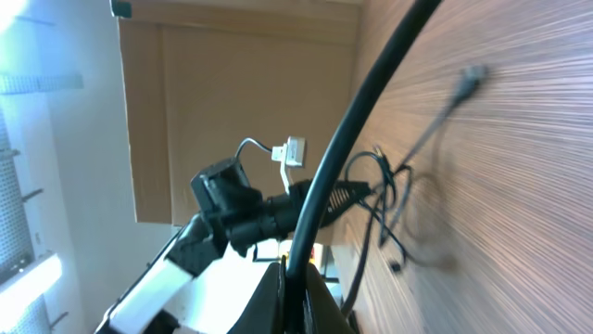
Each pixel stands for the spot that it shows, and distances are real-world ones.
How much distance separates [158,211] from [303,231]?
3.734 feet

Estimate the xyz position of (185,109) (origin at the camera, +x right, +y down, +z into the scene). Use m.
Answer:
(-0.359, -0.188, 0.998)

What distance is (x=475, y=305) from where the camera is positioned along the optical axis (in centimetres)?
25.4

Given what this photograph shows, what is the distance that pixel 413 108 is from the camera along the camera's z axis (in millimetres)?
418

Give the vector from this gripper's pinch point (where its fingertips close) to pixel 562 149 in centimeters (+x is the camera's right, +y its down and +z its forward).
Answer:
(16.6, -4.5, 8.8)

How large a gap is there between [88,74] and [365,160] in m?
2.34

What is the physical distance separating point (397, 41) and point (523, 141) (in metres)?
0.19

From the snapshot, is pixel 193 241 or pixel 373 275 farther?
pixel 373 275

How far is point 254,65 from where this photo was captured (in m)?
0.94

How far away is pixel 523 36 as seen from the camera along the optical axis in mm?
222

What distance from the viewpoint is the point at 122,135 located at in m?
2.26

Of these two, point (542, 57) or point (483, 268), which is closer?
point (542, 57)

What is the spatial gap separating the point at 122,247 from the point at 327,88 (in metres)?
2.33

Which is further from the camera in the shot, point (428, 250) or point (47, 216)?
point (47, 216)

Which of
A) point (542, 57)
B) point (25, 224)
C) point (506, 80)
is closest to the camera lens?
point (542, 57)

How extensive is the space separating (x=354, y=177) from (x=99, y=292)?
9.082ft

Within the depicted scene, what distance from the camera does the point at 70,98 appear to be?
2.22m

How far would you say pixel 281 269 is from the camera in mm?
85

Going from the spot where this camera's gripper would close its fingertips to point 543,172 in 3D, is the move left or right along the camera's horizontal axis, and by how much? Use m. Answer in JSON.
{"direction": "right", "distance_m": 0.165}

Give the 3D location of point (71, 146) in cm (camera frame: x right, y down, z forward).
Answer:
(-170.6, -15.5, 228.8)

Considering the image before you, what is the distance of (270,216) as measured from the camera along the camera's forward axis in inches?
15.65

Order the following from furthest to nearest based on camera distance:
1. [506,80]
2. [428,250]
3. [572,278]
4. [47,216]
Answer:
[47,216] → [428,250] → [506,80] → [572,278]

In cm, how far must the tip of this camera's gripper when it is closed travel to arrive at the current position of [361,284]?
59.0

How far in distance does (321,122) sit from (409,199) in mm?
583

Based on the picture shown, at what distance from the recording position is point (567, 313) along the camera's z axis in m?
0.17

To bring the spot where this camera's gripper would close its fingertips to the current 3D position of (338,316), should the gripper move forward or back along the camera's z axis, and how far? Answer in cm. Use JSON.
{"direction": "back", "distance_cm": 3.4}

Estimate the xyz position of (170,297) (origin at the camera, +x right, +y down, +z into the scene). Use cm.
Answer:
(-18.2, 19.4, 44.3)
